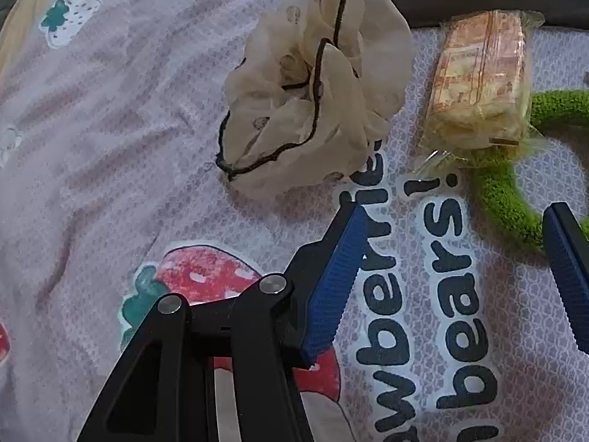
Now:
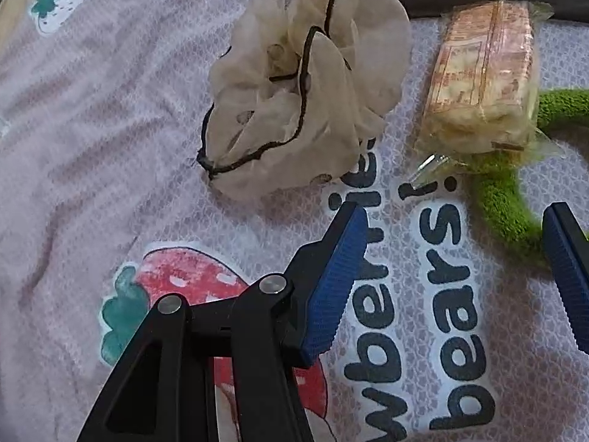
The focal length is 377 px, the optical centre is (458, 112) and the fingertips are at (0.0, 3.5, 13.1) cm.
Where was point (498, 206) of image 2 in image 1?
[496, 197]
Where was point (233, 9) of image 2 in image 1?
[242, 22]
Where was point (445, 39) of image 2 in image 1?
[445, 47]
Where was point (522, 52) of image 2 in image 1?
[515, 56]
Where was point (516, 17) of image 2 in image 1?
[510, 26]
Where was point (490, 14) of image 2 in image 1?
[485, 23]
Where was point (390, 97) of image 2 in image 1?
[395, 102]
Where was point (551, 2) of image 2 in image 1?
[542, 10]
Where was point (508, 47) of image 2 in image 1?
[503, 52]
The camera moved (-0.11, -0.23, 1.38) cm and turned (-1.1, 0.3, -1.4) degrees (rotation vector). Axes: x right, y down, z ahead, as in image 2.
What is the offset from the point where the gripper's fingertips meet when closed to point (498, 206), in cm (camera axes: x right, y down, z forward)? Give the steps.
In image 1: (496, 197)
Lens distortion: small
Corrected for the turn = (496, 197) rotated by (1.1, -0.3, 1.4) degrees = (492, 190)
Shift in y = 190 - 206 = -16 px
Pixels from centre = 190 - 112 = 78 px
Depth = (focal length · move down - pixels from centre · move ahead) / shift = (377 · (-0.23) - 78 · 1.38) / (-16) = (-86.71 - 107.64) / (-16) = -194.35 / (-16) = 12.1 cm
Right of the camera = (x - centre x) · depth / focal length = (498 - 458) · 12.1 / 377 = 1.3 cm
Down from the camera = (y - centre y) · depth / focal length = (206 - 112) · 12.1 / 377 = 3.0 cm
Offset = (right, down, depth) - fingertips = (1.3, 3.0, 12.1) - (0.0, 3.5, 13.1) = (1.3, -0.5, -1.0) cm
If I closed now, would that point be between the fingertips? yes
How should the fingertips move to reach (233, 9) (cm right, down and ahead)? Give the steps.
In image 1: (242, 22)
Lens distortion: too large to triangulate
Estimated depth ≈ 18.5 cm
Right of the camera ≈ -13.1 cm
Down from the camera ≈ -6.0 cm
Offset = (right, down, depth) - fingertips = (-13.1, -6.0, 18.5) - (0.0, 3.5, 13.1) = (-13.1, -9.5, 5.4) cm
If I closed now, would that point be between the fingertips? no
